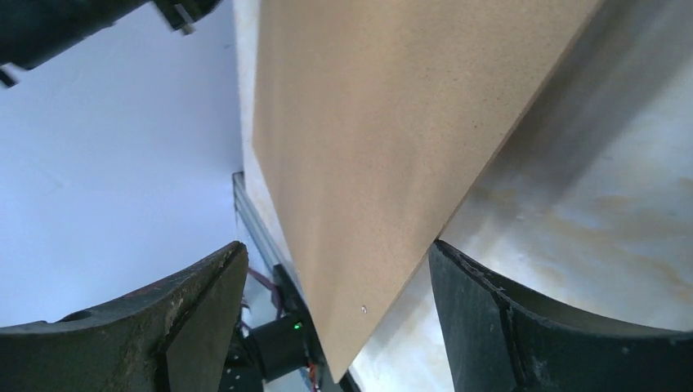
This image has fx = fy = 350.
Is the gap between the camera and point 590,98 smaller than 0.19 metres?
yes
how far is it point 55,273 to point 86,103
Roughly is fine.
Looks like 0.29 metres.
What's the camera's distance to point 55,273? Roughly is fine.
Estimated at 0.55 metres.
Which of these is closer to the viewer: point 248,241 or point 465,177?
Point 465,177, it seems.
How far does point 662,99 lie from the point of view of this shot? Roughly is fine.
Roughly 0.10 metres.
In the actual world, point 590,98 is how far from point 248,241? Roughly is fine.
About 0.57 metres, straight-line.
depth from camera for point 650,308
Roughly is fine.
0.11 metres, roughly.
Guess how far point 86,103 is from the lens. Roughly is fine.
Roughly 0.44 metres.
